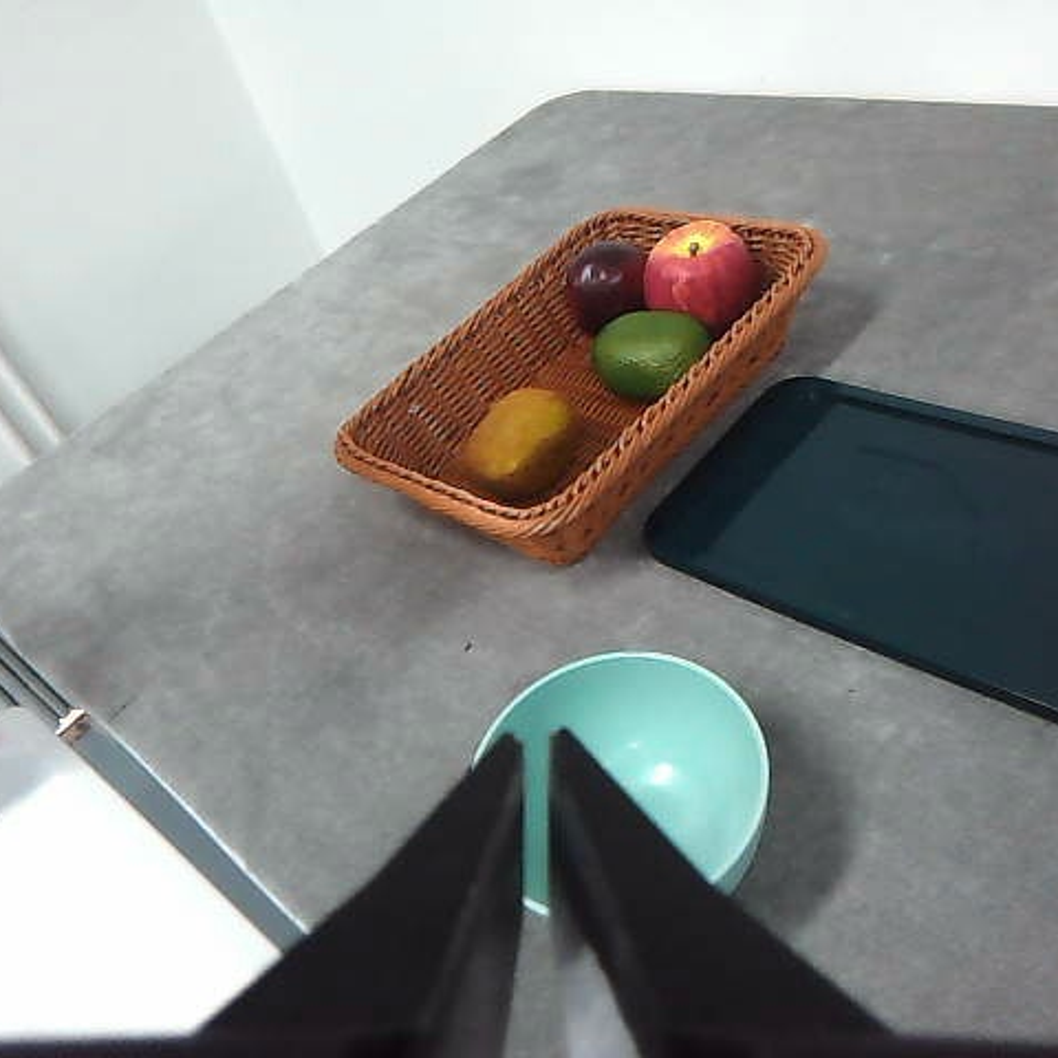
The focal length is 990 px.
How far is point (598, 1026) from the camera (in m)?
0.090
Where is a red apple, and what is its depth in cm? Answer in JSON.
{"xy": [702, 270], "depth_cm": 59.9}
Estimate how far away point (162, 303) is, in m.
1.506
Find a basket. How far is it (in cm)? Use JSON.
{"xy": [448, 419], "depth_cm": 64.9}
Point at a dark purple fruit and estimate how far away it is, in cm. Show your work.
Position in the image: (609, 283)
Endpoints: (569, 301), (645, 260)
Apparent span = √((645 - 569)² + (301 - 260)²) = 86 px
Real span ≈ 5.6 cm
Depth = focal length · real span / apparent span = 990 · 5.6 / 86 = 64.5 cm
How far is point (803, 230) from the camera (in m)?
0.610
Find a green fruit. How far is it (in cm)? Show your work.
Position in the image: (651, 351)
Endpoints: (607, 386), (680, 313)
Apparent span = √((680 - 607)² + (386 - 313)²) = 103 px
Real span ≈ 6.1 cm
Depth = focal length · real span / apparent span = 990 · 6.1 / 103 = 58.6 cm
